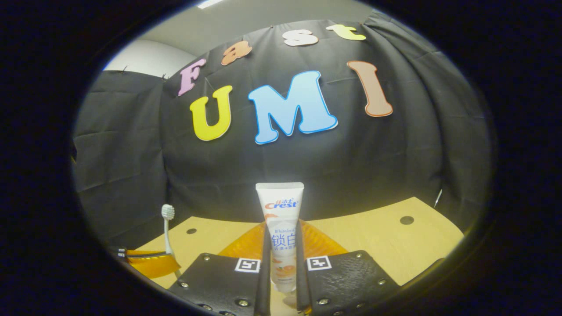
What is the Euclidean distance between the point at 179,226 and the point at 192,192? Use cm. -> 27.9 centimetres.
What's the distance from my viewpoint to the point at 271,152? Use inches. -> 23.1 inches.
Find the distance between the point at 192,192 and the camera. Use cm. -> 71.4 centimetres.
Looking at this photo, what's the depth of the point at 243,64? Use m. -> 0.628 metres.
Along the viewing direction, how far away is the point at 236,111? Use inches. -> 25.1 inches.
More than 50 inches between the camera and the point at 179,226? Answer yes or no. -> No.
